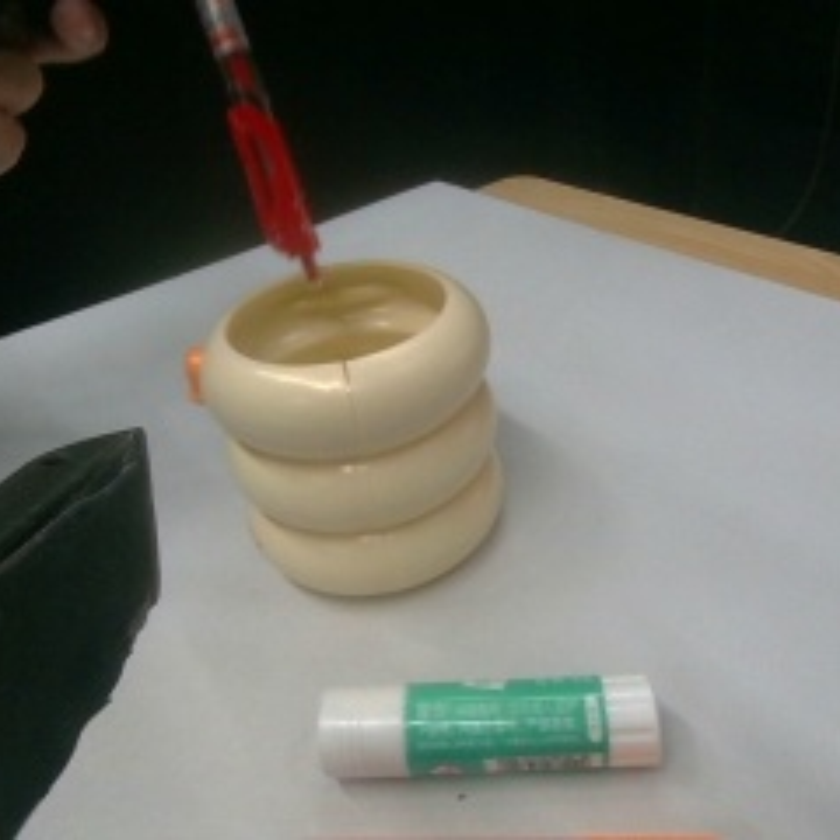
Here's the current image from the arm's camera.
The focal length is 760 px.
Can you tell whether the glue stick is broader than 5 centimetres? (yes/no)
no
How long is the glue stick?
9.5 centimetres
distance camera the glue stick
21.1 centimetres
